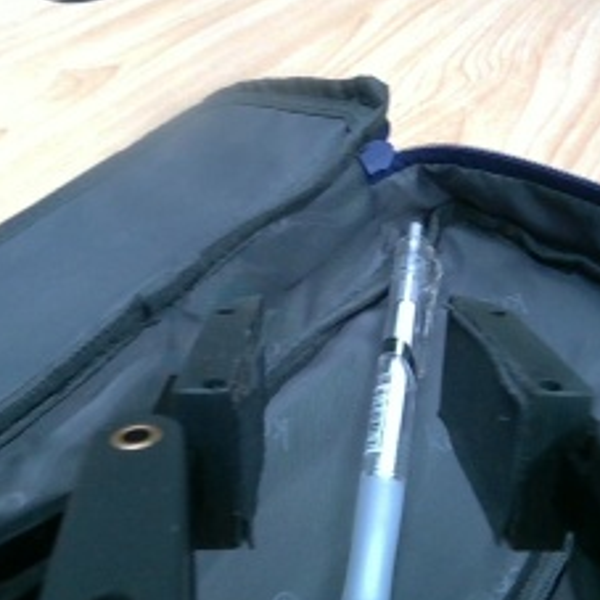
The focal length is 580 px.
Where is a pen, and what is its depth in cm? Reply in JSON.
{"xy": [413, 289], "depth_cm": 18.7}
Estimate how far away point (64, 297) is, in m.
0.166
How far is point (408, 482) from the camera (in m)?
0.157
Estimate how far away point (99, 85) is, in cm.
28.3
